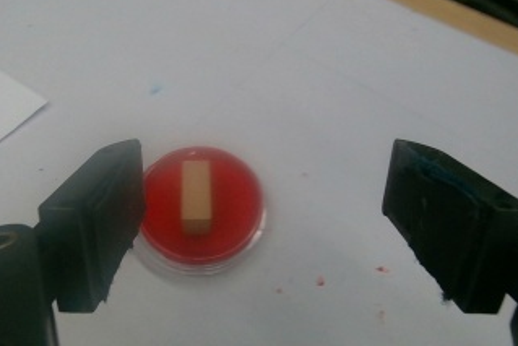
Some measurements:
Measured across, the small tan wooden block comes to 0.6 inches.
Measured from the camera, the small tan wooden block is 7.1 inches away.
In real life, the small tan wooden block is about 1.5 inches long.
